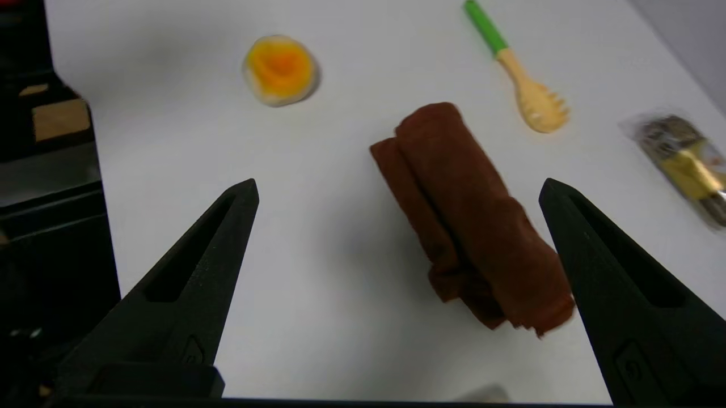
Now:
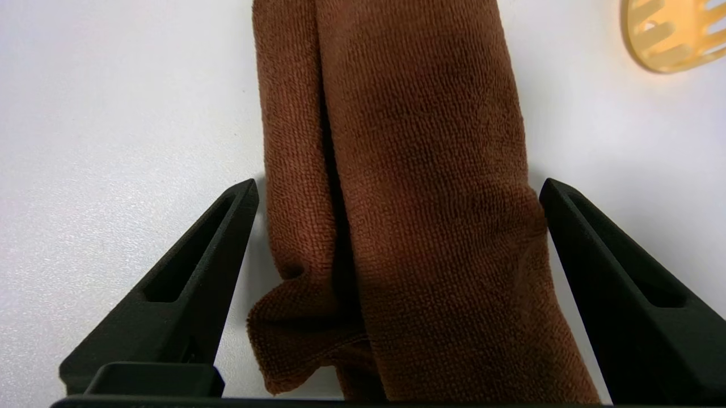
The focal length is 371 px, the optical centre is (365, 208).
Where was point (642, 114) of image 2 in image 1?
[550, 150]
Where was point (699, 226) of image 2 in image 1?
[602, 195]
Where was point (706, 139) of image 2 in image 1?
[587, 152]
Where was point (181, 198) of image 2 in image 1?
[356, 255]
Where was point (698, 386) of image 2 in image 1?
on the gripper
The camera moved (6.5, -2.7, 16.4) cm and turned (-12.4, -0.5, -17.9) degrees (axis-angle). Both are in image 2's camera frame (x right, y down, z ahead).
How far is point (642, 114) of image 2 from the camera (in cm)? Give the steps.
Match in image 1: (550, 150)
Lens distortion: small
Without the rotation = (550, 150) rotated by (12.4, 0.5, 17.9) degrees = (584, 129)
Disparity in x = 584 - 642 = -58 px
Pixels from centre = 584 - 365 = 219 px
Depth = (focal length * move right - pixels from centre * move ahead) / disparity = (371 * 6.5 - 219 * 16.4) / (-58) = (2411.5 - 3591.6) / (-58) = -1180.1 / (-58) = 20.3 cm
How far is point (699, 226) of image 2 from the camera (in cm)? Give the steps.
Match in image 1: (602, 195)
Lens distortion: small
Without the rotation = (602, 195) rotated by (12.4, 0.5, 17.9) degrees = (614, 190)
Disparity in x = 614 - 699 = -85 px
Pixels from centre = 614 - 365 = 249 px
Depth = (focal length * move right - pixels from centre * move ahead) / disparity = (371 * 6.5 - 249 * 16.4) / (-85) = (2411.5 - 4083.6) / (-85) = -1672.1 / (-85) = 19.7 cm
